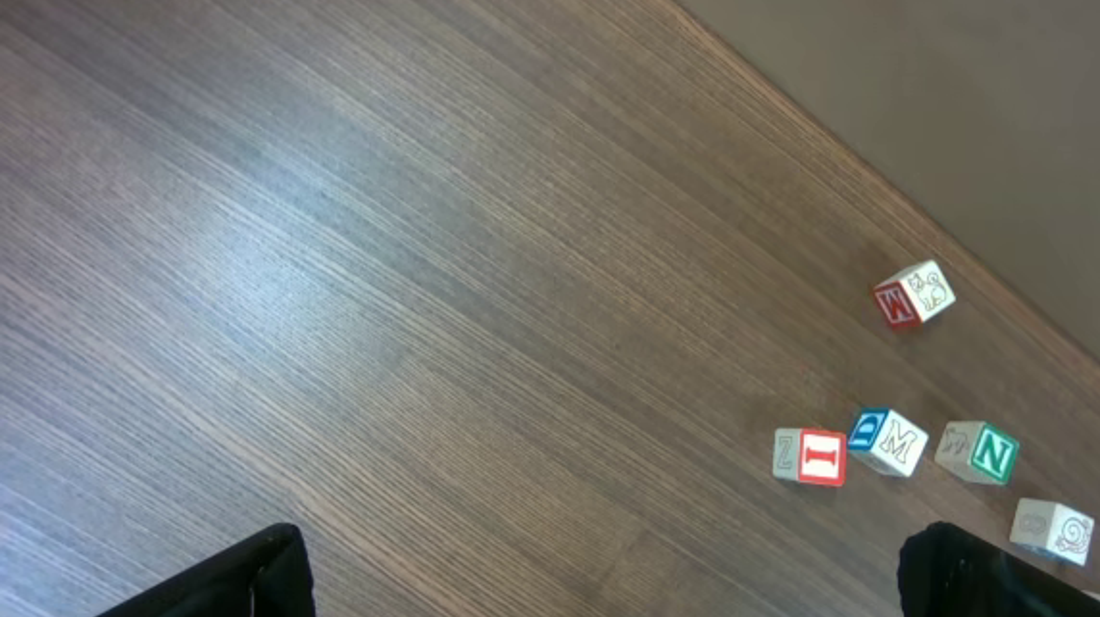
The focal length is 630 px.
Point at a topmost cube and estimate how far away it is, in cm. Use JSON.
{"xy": [912, 295], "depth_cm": 38.4}
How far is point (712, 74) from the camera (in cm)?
41.0
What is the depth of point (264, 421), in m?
0.323
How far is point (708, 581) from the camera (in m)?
0.362
